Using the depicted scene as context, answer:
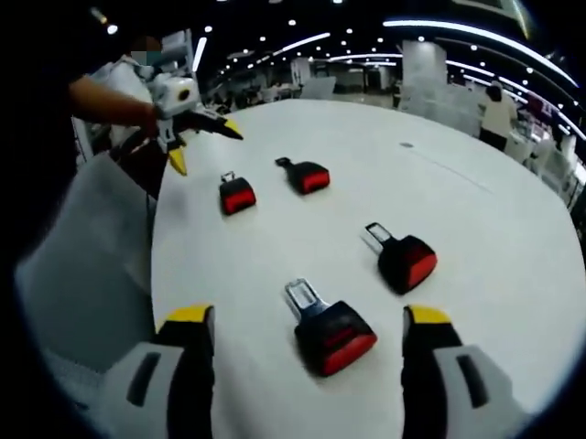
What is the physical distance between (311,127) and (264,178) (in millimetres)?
376

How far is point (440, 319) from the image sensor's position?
0.071 meters

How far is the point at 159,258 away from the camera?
22.2 cm

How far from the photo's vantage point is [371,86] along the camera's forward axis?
421.1cm

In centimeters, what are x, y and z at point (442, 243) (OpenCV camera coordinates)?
(17.8, 2.4, 19.2)

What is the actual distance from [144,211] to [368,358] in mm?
441

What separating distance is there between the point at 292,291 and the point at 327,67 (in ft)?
20.625

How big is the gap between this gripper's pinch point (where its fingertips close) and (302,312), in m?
0.026

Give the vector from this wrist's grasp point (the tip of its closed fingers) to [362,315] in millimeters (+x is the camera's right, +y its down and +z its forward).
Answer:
(50, 18, 24)

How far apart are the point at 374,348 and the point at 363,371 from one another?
22 mm

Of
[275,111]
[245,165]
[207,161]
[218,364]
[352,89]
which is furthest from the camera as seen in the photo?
[352,89]

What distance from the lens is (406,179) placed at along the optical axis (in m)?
0.304

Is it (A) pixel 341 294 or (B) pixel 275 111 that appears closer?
(A) pixel 341 294

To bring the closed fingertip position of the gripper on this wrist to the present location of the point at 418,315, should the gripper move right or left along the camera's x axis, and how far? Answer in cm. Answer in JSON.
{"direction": "right", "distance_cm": 5.9}

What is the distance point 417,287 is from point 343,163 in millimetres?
280

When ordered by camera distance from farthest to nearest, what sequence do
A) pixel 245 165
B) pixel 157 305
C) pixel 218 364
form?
1. pixel 245 165
2. pixel 157 305
3. pixel 218 364

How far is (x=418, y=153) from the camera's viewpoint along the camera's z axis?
0.398 meters

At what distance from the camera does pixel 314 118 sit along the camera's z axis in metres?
0.730

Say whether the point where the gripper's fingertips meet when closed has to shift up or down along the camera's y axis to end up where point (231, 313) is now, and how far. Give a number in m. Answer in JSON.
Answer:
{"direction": "down", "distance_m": 0.023}

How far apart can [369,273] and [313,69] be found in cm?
630.0

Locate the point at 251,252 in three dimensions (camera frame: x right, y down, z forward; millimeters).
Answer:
(-56, 33, 218)

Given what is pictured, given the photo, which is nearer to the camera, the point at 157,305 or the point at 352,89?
the point at 157,305

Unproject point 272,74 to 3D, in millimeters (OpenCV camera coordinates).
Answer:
(-830, -4539, 4507)

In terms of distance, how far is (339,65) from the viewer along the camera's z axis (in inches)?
162.43

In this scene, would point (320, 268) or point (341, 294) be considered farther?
point (320, 268)

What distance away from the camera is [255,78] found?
451.7 cm

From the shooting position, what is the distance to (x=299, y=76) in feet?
14.980
